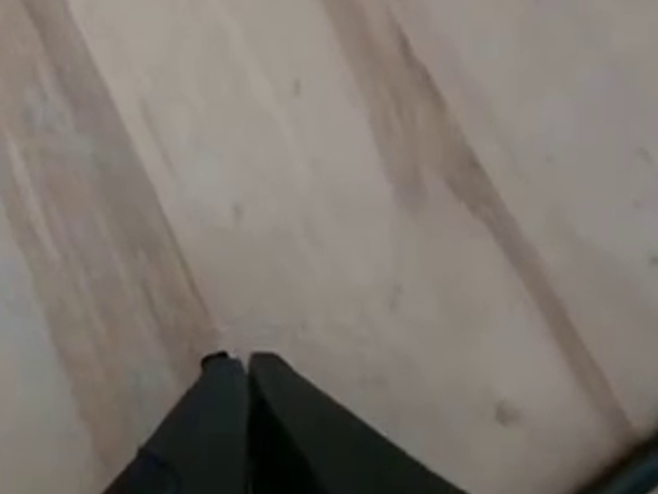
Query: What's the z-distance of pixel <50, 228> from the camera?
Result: 10.3 centimeters
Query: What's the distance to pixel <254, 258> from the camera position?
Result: 10.6 centimeters
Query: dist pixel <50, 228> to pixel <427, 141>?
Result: 5.5 centimeters
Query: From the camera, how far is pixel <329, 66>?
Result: 11.3 centimeters
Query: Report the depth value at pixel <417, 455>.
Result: 10.4 centimeters
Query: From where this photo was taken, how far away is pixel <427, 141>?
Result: 11.3 centimeters
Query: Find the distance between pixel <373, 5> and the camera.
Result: 11.6 centimeters
